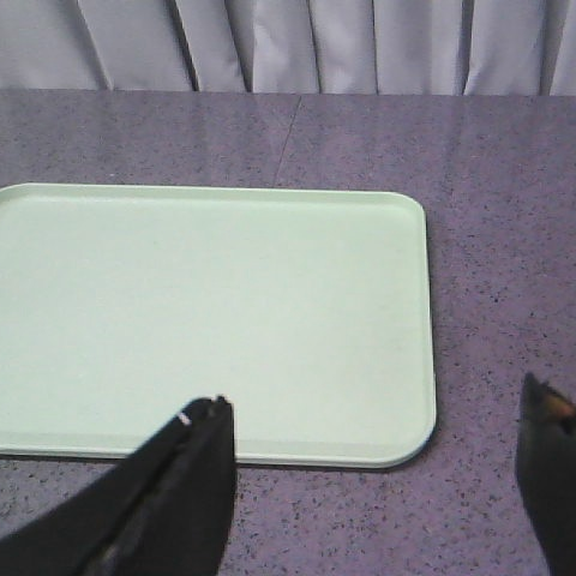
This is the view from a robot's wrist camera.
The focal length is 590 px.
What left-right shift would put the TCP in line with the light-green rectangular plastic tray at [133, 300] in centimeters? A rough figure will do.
Left 17 cm
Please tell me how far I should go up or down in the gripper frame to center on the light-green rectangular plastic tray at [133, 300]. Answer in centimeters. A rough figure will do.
Down 9 cm
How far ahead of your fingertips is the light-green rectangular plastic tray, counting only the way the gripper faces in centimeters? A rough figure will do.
About 29 cm
